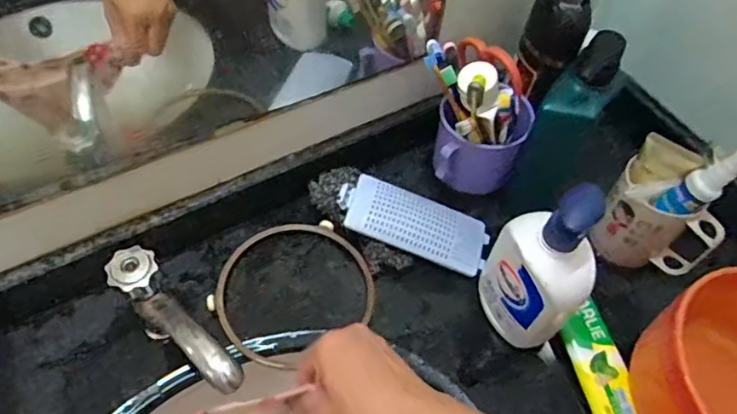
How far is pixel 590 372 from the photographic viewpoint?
0.529m

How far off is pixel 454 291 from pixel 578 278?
0.481 ft

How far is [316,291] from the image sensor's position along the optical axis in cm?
57.6

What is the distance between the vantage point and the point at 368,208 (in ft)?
1.933

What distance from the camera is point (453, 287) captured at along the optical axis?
580 mm

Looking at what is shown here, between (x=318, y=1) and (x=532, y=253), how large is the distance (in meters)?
0.430

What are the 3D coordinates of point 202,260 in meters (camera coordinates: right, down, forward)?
(-0.172, 0.055, 0.590)

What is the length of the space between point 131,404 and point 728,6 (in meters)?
0.743

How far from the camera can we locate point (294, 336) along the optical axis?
54.9cm

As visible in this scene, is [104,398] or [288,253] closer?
[104,398]

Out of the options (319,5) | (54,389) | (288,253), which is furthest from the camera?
(319,5)

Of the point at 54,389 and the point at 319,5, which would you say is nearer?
the point at 54,389

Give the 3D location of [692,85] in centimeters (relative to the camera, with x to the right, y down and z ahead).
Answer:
(39.7, -14.9, 71.2)

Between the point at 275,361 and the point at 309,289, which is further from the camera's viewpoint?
the point at 309,289

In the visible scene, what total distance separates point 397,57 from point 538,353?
345mm

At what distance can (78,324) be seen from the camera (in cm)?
52.3

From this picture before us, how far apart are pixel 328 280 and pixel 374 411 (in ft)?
0.699

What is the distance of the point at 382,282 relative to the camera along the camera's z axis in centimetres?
57.6

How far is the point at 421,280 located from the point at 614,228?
201mm

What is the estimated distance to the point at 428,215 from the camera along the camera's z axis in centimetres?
60.7

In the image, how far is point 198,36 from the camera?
0.801 meters

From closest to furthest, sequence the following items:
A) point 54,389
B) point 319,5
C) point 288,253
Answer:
point 54,389, point 288,253, point 319,5

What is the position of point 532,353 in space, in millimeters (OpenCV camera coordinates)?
(154, 138, 543)
